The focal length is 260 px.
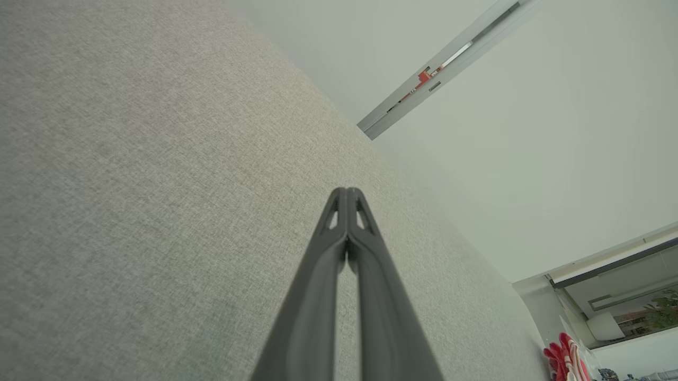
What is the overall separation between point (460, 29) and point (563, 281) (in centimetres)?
448.3

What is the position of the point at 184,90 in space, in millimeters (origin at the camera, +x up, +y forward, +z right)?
(74, 205, -125)

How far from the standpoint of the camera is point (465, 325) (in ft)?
1.03

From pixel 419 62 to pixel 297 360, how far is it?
730 millimetres

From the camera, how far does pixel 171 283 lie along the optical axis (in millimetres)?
136

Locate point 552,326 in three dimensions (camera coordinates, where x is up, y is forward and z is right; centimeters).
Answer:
(-147.7, 253.0, 217.2)

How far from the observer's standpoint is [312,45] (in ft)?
2.18

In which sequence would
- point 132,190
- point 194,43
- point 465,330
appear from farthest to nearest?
1. point 465,330
2. point 194,43
3. point 132,190

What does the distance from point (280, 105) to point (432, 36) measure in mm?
518

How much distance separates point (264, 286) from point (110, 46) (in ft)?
0.68

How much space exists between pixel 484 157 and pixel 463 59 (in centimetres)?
31.2

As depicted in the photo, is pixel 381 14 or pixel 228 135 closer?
pixel 228 135

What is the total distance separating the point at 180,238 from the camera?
5.87 inches

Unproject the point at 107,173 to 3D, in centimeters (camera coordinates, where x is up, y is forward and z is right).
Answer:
(0.4, 13.9, -12.8)

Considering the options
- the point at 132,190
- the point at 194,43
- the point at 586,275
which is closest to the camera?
the point at 132,190

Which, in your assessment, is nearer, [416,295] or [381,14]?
[416,295]

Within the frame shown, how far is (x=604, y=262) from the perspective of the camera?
10.979ft

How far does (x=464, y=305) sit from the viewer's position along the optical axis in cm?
34.1

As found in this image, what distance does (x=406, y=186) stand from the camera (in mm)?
426

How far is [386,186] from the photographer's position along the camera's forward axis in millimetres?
369

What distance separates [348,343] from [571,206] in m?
1.04

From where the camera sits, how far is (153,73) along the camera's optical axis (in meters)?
0.19
